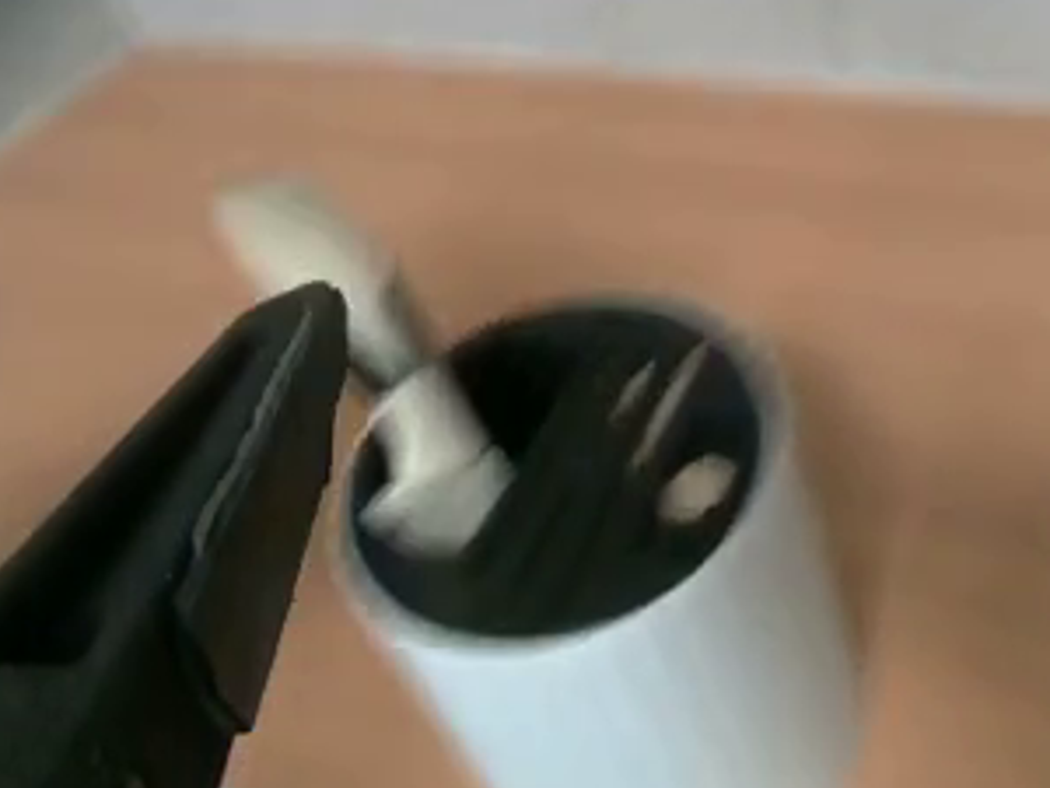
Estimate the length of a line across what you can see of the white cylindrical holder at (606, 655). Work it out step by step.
True size ≈ 13.6 cm
Endpoints: (458, 744), (817, 531)
Apparent size = √((817 − 458)² + (744 − 531)²) = 417 px
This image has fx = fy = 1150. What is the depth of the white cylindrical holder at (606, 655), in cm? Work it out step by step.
Distance from the camera = focal length × true size / apparent size = 1150 × 13.6 / 417 = 37.5 cm
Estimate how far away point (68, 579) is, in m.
0.08
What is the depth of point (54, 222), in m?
1.04
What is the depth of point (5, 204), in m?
1.09
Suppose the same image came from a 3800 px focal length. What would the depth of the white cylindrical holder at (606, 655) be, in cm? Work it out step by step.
Distance from the camera = focal length × true size / apparent size = 3800 × 13.6 / 417 = 123.9 cm
